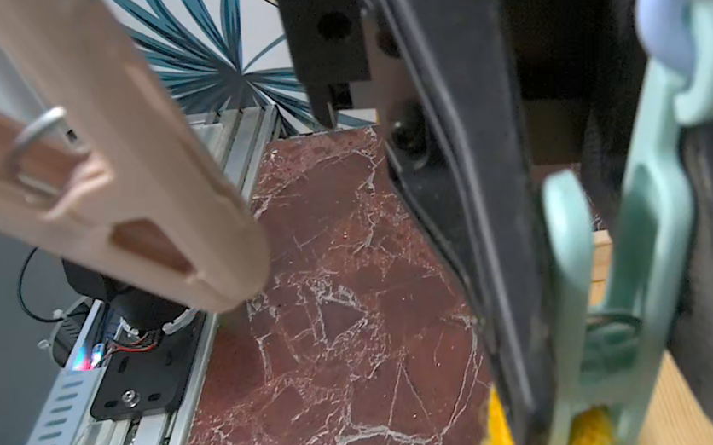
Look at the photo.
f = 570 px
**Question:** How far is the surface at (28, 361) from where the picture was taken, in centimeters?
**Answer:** Around 62.3 cm.

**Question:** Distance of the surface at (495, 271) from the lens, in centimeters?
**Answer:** Estimated at 6.5 cm.

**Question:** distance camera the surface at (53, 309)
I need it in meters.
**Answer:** The depth is 0.660 m.

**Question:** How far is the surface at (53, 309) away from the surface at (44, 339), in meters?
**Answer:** 0.033 m

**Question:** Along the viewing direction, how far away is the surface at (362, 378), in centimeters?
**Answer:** About 50.3 cm from the camera.

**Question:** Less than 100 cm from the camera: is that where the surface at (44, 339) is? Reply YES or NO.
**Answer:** YES

